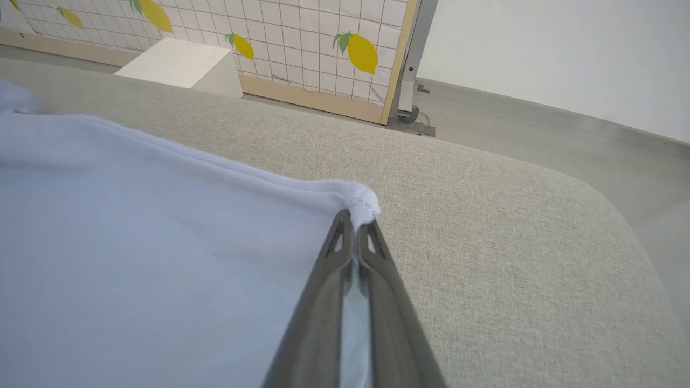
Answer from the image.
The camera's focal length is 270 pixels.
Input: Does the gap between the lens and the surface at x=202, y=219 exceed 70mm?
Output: Yes
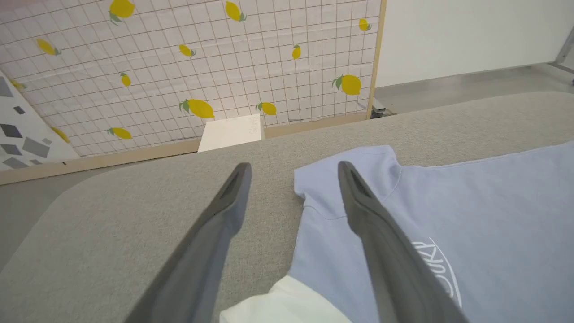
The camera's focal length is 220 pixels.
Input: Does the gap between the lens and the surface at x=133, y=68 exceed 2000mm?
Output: No
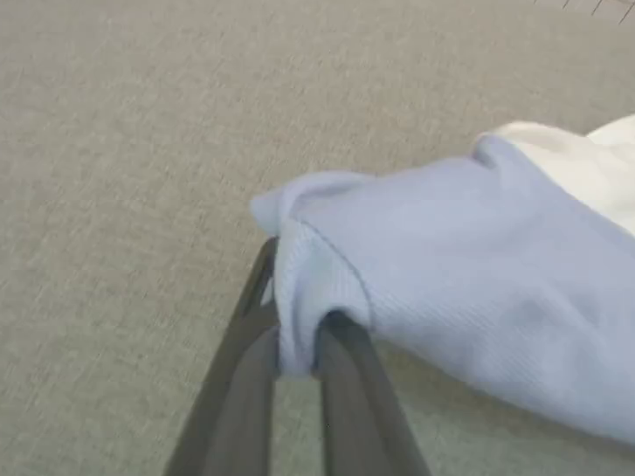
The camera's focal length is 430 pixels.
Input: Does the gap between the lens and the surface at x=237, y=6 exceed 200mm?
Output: Yes
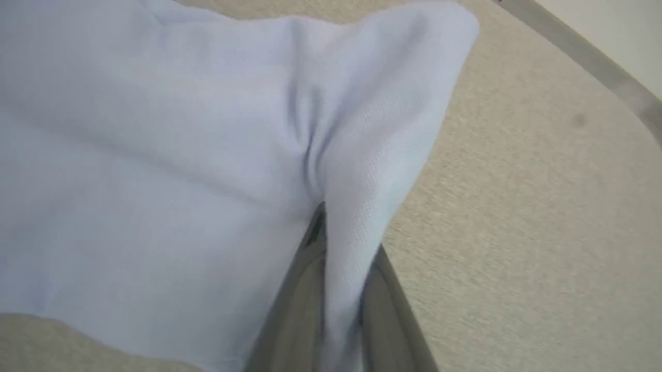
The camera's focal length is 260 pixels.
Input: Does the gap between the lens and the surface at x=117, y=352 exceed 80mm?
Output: Yes
